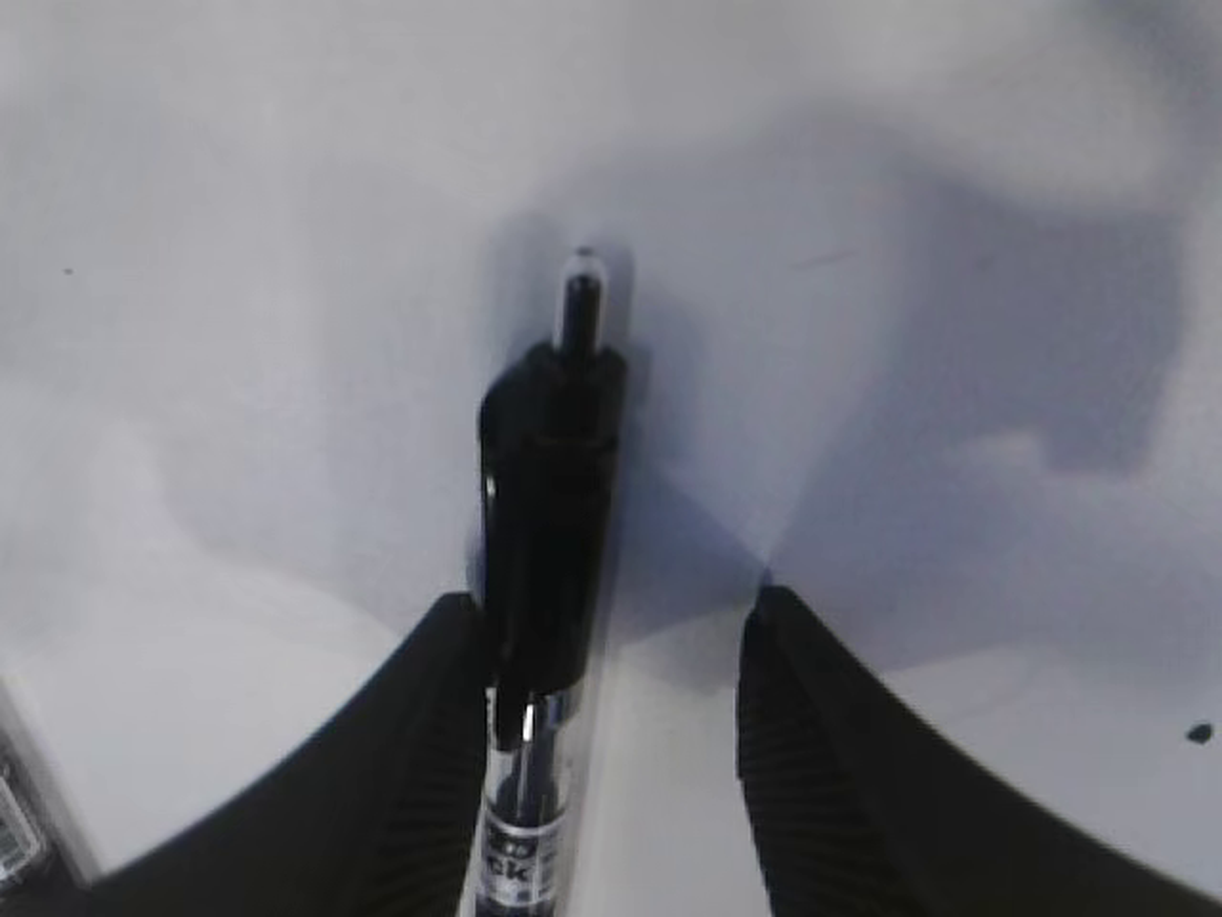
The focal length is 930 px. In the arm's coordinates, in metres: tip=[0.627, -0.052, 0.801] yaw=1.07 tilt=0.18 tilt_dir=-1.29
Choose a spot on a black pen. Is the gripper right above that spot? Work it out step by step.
Black pen: at (550, 497)
Spot straight below the gripper: (605, 619)
Error right in the picture ≈ -0.006 m
Error up in the picture ≈ 0.023 m
Picture right, in the arm's axes = (cos(yaw), sin(yaw)) = (cos(1.07), sin(1.07)) = (0.480, 0.877)
Picture up, in the arm's axes = (-sin(yaw), cos(yaw)) = (-0.877, 0.480)
Move = error right * picture right + error up * picture up = -0.006 * (0.480, 0.877) + 0.023 * (-0.877, 0.480) = (-0.023, 0.006) m
Target = tip + move = (0.627, -0.052) + (-0.023, 0.006) = (0.604, -0.046) m
Length of the move = sqrt((-0.023)^2 + 0.006^2) = 0.024 m
Lined up (within 0.02 m)? 0.024 >= 0.02, so no
